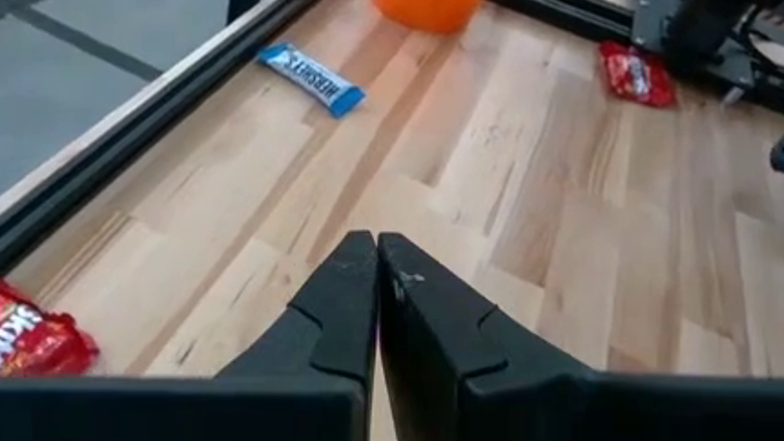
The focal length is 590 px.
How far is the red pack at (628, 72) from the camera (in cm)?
59.8
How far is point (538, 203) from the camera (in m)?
0.439
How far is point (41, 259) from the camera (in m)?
0.326
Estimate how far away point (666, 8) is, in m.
0.683
